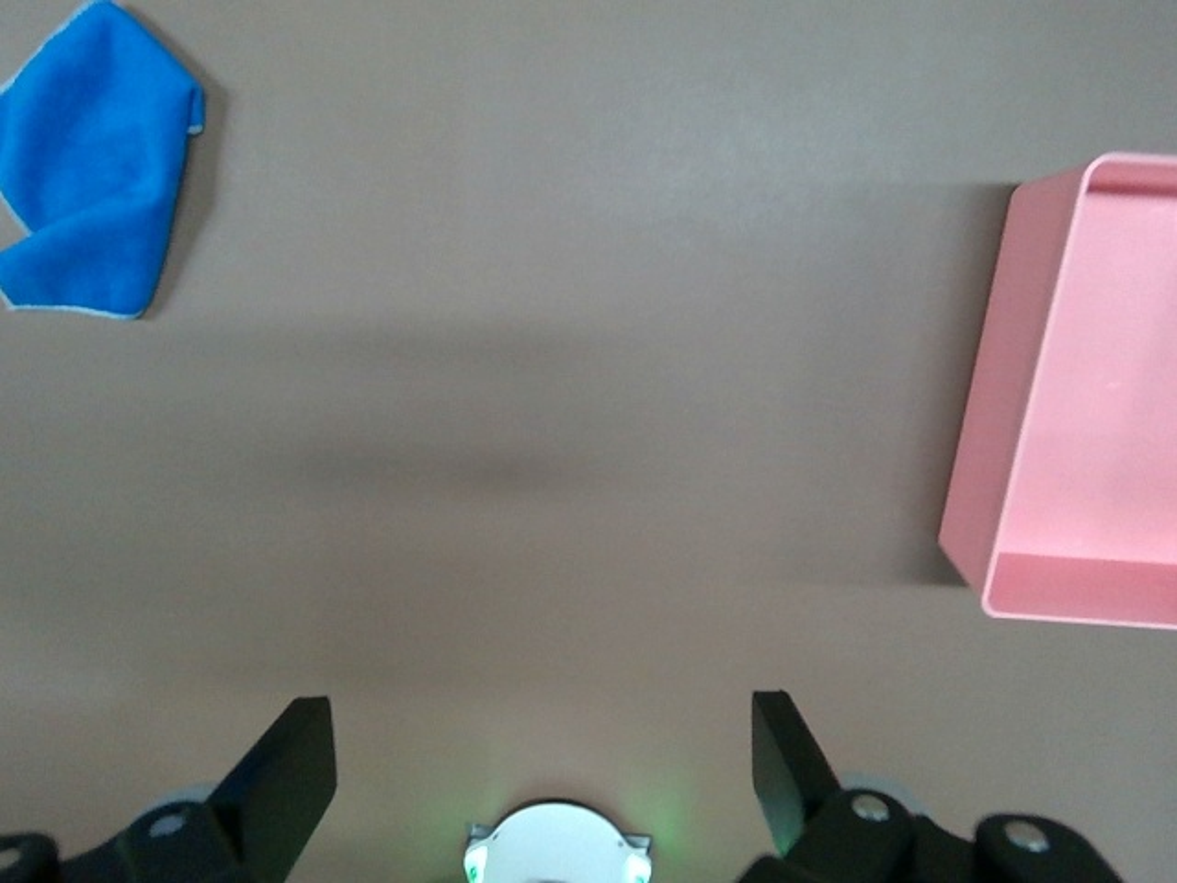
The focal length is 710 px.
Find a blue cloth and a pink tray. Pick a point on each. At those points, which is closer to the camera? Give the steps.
Blue cloth: pixel (100, 111), depth ≈ 54.3 cm
Pink tray: pixel (1060, 514), depth ≈ 60.6 cm
Comparison: 54.3 < 60.6
Answer: blue cloth
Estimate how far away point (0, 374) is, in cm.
61.1
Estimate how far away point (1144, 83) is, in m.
0.510
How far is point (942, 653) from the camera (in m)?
0.651
